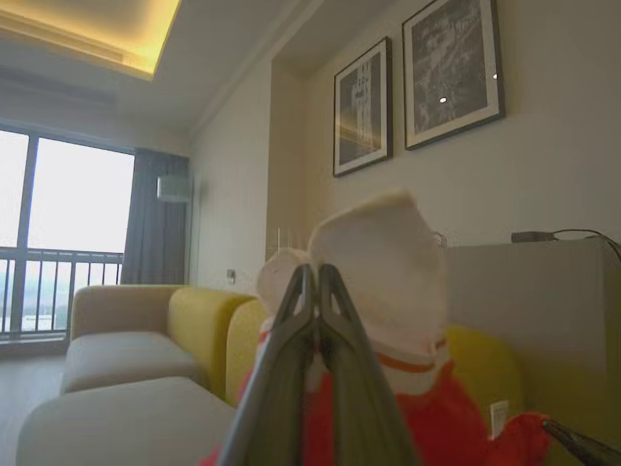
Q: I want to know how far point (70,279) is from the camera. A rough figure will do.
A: ~300 cm
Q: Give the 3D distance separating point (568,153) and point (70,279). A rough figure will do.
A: ~379 cm
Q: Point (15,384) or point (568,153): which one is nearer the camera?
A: point (568,153)
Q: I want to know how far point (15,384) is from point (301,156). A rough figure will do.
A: ~241 cm
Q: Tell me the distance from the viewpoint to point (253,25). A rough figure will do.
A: ~212 cm
